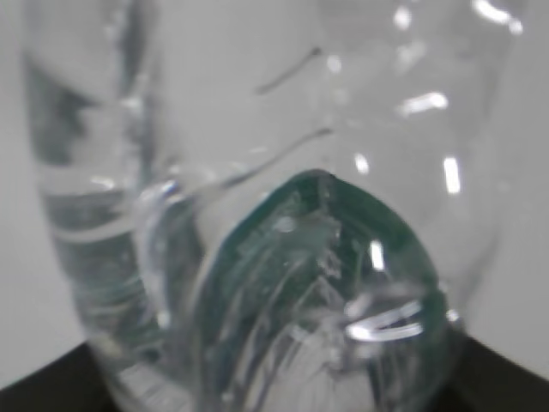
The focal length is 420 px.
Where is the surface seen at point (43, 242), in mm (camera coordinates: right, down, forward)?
(-184, 41, 336)

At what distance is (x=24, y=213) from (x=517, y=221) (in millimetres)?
349

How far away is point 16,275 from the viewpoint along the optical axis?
1.039 feet

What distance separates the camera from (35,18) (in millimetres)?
305

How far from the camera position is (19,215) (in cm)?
31.5

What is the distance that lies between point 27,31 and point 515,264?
372 millimetres

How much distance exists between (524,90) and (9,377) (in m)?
0.42

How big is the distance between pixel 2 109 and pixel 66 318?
181mm

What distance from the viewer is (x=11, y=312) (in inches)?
12.39

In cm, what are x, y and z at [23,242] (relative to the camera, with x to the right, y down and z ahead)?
(-19.1, 3.9, 32.0)

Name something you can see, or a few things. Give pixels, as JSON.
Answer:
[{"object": "clear bottle", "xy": [256, 206]}]

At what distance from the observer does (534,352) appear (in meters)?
0.26

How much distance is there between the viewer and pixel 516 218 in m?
0.28

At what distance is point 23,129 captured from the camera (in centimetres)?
31.2

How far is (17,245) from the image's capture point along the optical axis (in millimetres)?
316
